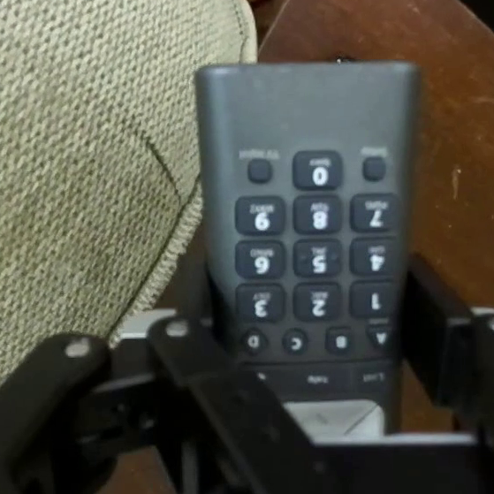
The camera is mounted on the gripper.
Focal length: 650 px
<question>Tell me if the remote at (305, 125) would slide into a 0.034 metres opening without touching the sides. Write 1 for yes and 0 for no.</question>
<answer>0</answer>
